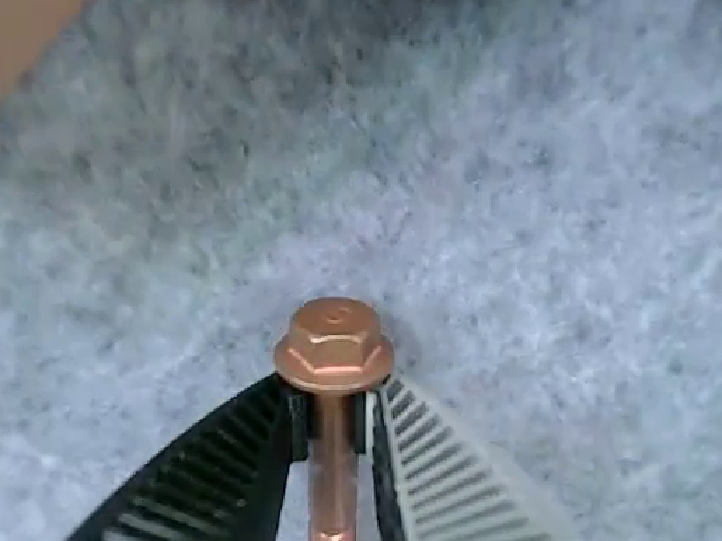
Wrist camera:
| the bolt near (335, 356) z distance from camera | 11 cm |
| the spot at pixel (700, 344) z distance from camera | 12 cm |
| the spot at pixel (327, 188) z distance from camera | 11 cm |
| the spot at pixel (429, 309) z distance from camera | 12 cm |
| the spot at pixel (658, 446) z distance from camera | 13 cm |
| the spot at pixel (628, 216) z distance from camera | 11 cm |
